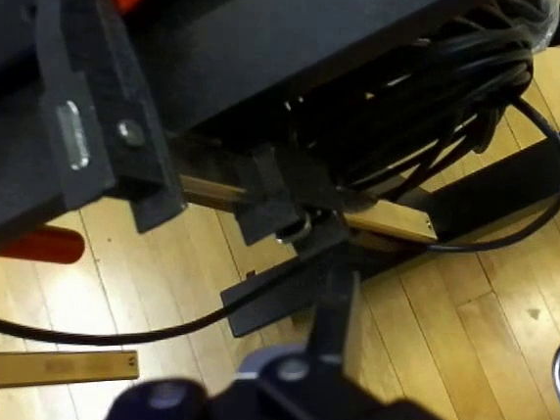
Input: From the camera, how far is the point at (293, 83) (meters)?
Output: 0.224 m.
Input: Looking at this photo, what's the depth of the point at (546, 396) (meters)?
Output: 0.890 m.
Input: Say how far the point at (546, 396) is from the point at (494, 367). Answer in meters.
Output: 0.077 m.
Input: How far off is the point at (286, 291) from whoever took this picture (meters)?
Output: 1.004 m.
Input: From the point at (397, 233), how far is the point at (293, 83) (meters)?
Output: 0.159 m.
